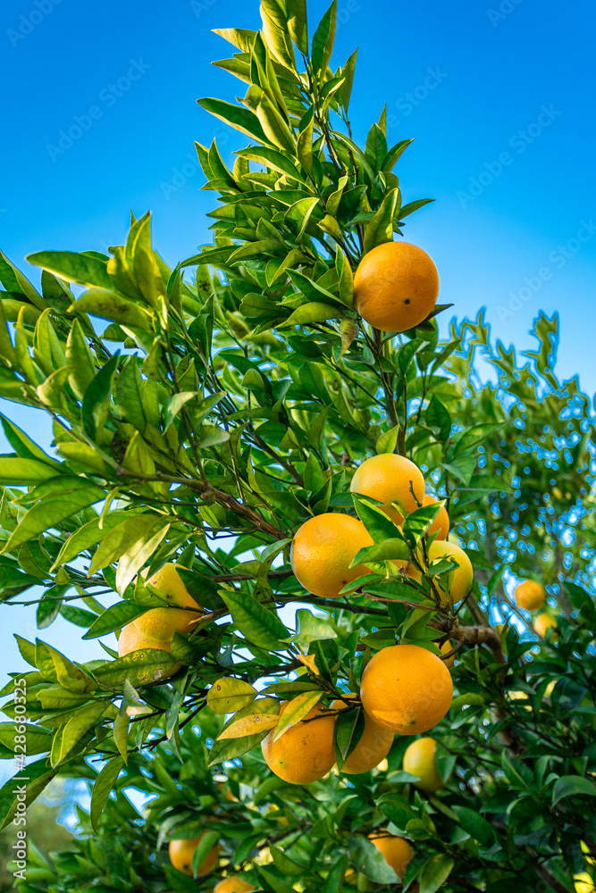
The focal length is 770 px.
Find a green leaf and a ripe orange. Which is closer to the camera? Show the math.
Green leaf: at (73, 267), depth ≈ 57.8 cm
Ripe orange: at (396, 287), depth ≈ 67.3 cm
Depths: 57.8 < 67.3
Answer: green leaf
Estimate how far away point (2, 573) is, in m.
0.68
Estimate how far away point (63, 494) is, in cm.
53.1
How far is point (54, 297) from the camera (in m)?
0.68
